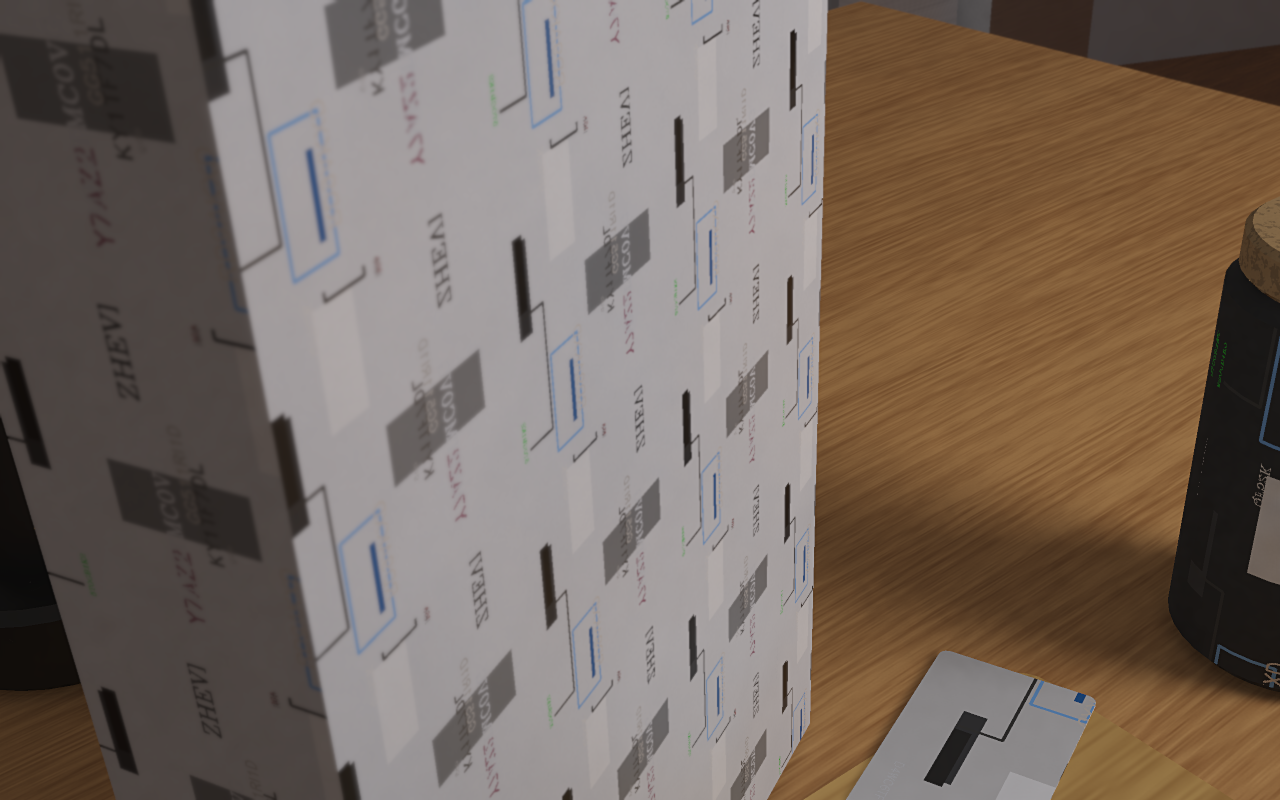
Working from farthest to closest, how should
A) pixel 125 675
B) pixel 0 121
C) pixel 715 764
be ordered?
pixel 715 764, pixel 125 675, pixel 0 121

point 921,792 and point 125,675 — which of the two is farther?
point 921,792

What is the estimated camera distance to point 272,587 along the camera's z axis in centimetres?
21.5

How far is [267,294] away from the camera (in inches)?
7.57

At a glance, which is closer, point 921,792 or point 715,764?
point 715,764

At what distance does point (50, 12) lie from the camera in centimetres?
18.0

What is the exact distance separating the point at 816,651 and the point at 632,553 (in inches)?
8.36

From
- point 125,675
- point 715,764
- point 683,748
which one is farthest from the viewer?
point 715,764

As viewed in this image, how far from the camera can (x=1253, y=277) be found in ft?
1.444

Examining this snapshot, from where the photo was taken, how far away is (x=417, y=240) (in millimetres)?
221

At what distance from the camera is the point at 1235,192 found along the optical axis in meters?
0.849

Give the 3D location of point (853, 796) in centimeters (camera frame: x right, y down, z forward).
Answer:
(6.5, 12.2, 45.2)

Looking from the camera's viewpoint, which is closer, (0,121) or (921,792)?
(0,121)

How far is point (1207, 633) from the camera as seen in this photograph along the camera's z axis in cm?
49.1

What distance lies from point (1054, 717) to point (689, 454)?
0.681ft

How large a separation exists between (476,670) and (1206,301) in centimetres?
57.0

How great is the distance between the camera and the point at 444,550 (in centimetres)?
24.6

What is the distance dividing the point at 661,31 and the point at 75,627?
0.151 meters

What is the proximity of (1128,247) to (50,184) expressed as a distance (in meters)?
0.687

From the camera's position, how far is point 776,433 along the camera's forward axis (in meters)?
0.392

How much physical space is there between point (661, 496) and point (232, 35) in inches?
6.81

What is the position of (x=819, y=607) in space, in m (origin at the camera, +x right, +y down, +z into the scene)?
(0.065, 0.075, 0.536)

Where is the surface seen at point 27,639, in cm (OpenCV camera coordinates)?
(-20.6, 8.1, 49.7)
